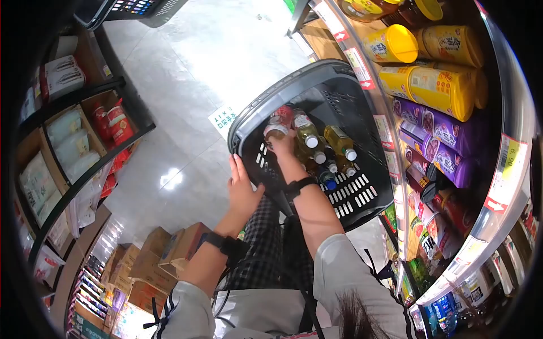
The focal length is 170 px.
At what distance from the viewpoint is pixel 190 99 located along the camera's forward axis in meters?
0.705

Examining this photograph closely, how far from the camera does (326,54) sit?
52.5cm

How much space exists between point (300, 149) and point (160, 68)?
812 mm

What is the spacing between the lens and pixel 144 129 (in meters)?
0.702

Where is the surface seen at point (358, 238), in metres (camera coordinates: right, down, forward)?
(0.717, 0.556, 1.391)

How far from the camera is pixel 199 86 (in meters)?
0.681

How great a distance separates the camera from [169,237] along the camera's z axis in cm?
121.1

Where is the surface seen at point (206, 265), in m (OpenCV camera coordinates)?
(-0.125, 0.153, 0.254)

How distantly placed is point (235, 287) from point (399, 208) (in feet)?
1.861

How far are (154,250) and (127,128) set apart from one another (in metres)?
0.966

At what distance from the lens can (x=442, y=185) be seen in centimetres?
28.9

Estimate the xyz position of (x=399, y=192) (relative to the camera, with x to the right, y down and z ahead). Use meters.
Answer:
(0.373, 0.046, 0.445)

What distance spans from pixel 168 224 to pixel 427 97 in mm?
1634

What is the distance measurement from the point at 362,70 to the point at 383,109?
0.097 m

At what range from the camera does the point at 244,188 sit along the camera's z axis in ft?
1.228

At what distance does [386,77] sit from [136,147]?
1167 mm

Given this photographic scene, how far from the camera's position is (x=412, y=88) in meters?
0.180

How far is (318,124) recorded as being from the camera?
0.791 metres
